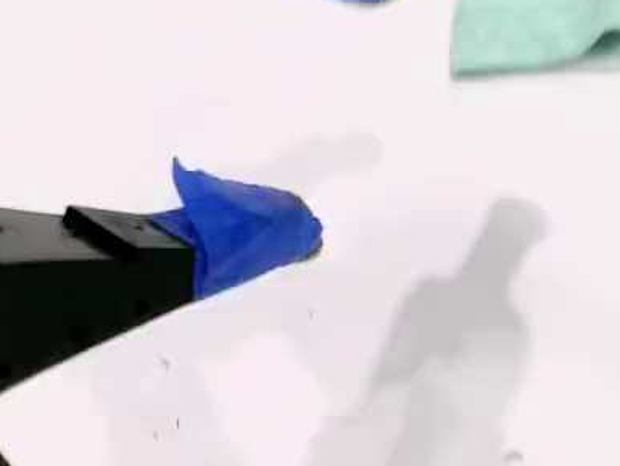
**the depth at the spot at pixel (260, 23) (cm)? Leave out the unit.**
21.9

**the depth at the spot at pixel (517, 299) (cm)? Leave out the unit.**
16.2

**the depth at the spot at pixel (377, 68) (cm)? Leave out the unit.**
19.1

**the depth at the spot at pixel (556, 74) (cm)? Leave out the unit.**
16.1

